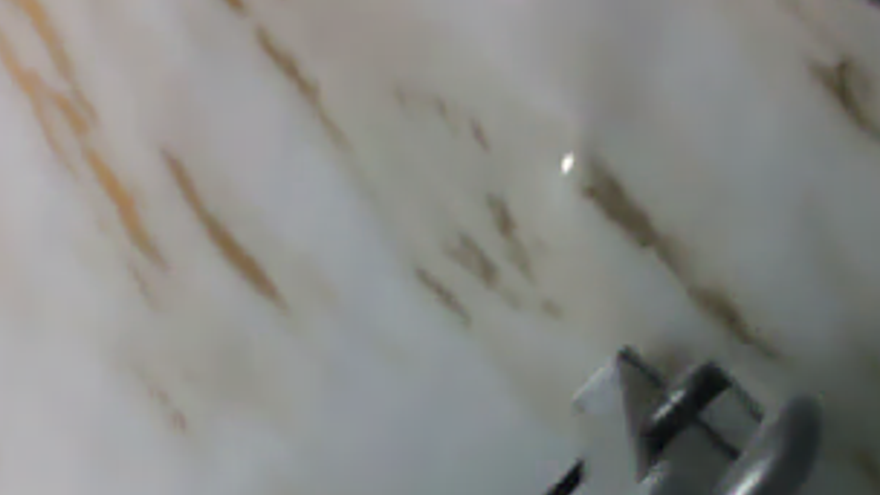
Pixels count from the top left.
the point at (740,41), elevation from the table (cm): 0.0
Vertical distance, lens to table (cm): 50.2
